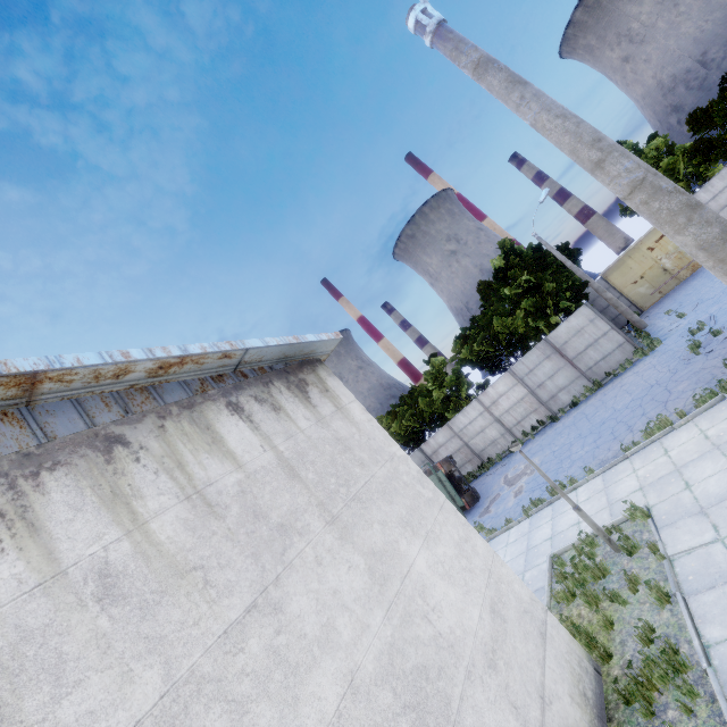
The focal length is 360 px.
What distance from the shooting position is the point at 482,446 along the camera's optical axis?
78.8 ft

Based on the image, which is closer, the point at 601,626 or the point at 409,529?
the point at 409,529

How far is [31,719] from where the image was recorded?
261 centimetres

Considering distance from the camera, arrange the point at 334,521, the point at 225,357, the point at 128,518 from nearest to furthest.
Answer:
the point at 128,518 < the point at 334,521 < the point at 225,357

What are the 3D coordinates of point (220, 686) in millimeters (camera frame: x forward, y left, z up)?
(3346, 1312, -2975)

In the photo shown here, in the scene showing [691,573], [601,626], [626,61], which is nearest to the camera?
[691,573]

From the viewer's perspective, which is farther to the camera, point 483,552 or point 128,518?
point 483,552

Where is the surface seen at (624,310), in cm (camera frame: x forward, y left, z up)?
(2233, -1601, 324)

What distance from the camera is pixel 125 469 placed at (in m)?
4.14

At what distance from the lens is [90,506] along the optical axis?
3.71m

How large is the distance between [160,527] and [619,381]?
67.3 feet

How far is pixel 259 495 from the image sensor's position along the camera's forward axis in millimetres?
4930

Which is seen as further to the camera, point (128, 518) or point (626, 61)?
point (626, 61)

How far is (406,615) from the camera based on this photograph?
5.00 meters

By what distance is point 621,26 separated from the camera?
73500 millimetres

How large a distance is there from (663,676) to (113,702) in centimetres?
746

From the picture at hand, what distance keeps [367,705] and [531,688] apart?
305 centimetres

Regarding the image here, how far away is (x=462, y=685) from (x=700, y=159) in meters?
35.3

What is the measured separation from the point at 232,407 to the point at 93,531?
7.93ft

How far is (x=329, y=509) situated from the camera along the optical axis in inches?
216

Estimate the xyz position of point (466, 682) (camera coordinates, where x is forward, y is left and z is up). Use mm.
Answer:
(4848, -1371, -4249)

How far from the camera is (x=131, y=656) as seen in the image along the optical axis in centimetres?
313

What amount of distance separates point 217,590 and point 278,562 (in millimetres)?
785
